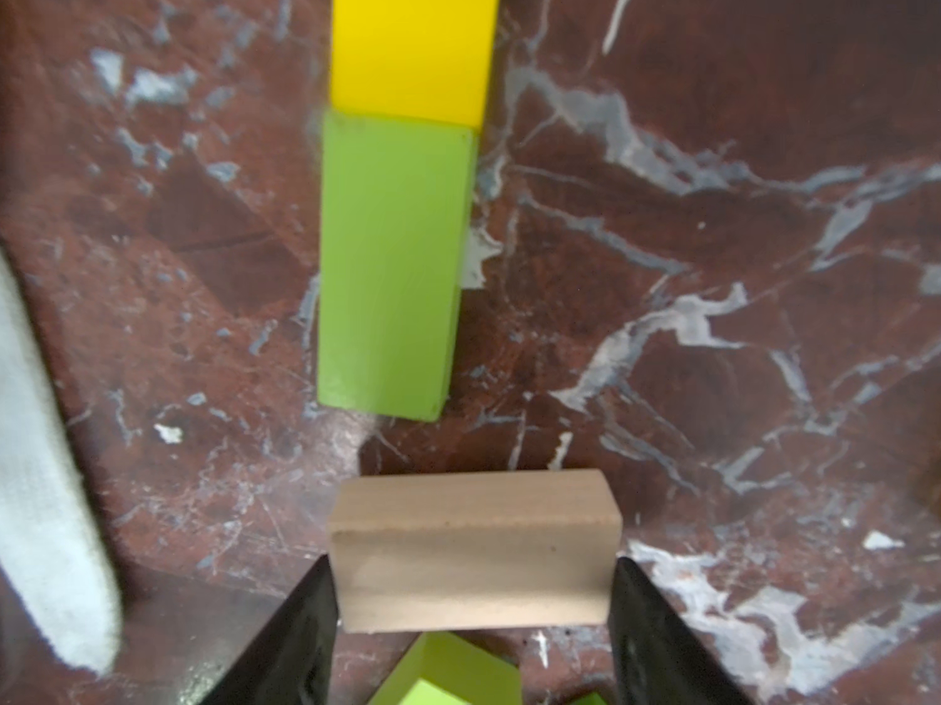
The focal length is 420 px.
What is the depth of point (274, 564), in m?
0.113
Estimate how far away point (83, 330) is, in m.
0.095
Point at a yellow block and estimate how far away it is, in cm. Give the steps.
Location: (412, 5)
Edges: (332, 36), (492, 42)
Span in pixels = sqrt((492 - 332)^2 + (42 - 36)^2) = 160 px
Actual span ≈ 2.4 cm
Depth = focal length * actual span / span in pixels = 420 * 2.4 / 160 = 6.3 cm
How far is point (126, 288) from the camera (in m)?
0.091
